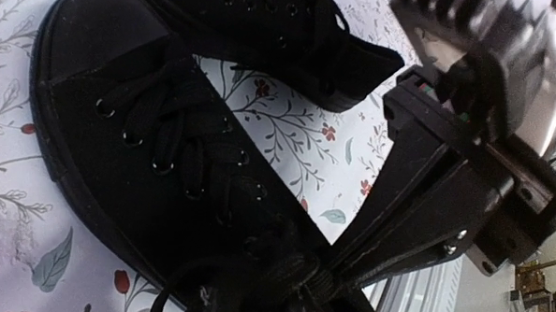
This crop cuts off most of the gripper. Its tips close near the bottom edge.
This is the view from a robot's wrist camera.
end effector centering move for the floral cloth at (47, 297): Left 89 millimetres, then down 21 millimetres
the shoe at (278, 29) approach depth from the gripper tips: 150 millimetres
hand-cam up/down offset from the tool axis to the shoe at (278, 29): Up 64 millimetres
the shoe at (278, 29) lateral position vs fingertips: Right 15 millimetres
